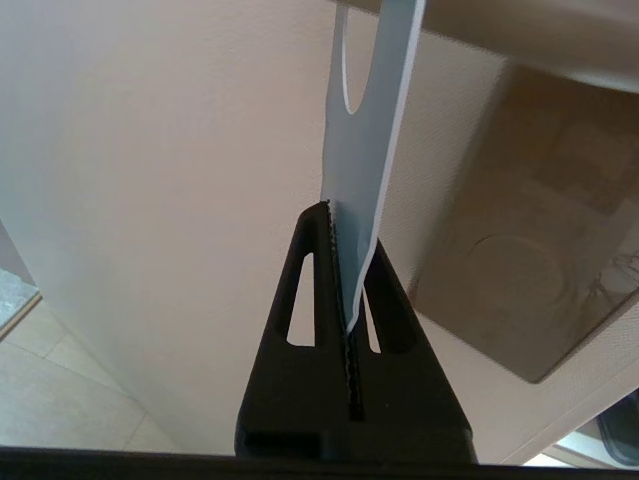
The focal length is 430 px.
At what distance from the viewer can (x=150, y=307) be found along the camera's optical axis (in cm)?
53.9

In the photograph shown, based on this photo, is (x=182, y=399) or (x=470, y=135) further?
(x=182, y=399)

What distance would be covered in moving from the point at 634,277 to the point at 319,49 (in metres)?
0.146

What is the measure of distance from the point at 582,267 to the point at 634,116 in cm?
5.5

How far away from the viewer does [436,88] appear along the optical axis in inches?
6.42

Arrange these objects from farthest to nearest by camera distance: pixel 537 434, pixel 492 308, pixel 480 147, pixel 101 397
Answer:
pixel 101 397, pixel 537 434, pixel 492 308, pixel 480 147

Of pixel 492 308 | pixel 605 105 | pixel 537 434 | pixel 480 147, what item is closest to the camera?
pixel 605 105

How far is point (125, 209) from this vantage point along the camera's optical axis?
1.375 ft

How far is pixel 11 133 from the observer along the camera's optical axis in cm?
52.0

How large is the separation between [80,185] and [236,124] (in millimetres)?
300

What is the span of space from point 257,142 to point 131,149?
15.7cm

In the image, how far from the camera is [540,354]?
19.3 cm

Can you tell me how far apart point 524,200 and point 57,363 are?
1170 mm

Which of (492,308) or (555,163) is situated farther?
(492,308)

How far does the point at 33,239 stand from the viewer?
761 mm

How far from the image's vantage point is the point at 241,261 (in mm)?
330

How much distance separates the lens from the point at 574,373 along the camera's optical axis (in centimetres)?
18.9

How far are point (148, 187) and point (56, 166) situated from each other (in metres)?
0.197

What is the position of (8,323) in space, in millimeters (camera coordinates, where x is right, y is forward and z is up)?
(-809, 1061, -217)

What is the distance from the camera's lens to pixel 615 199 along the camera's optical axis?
0.142m

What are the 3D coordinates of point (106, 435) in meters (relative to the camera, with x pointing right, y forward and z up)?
(-0.479, 0.931, -0.438)

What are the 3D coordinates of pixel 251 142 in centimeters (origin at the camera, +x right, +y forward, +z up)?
(-4.0, 24.7, 5.6)

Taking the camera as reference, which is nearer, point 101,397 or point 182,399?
point 182,399
